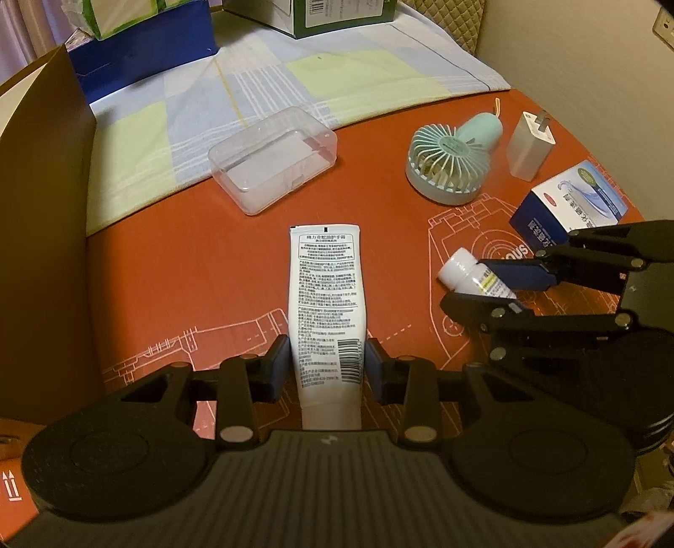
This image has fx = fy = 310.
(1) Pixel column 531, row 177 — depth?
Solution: 24 centimeters
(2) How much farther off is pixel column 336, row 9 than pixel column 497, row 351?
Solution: 23 centimeters
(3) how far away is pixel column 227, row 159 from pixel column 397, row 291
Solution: 16 centimeters
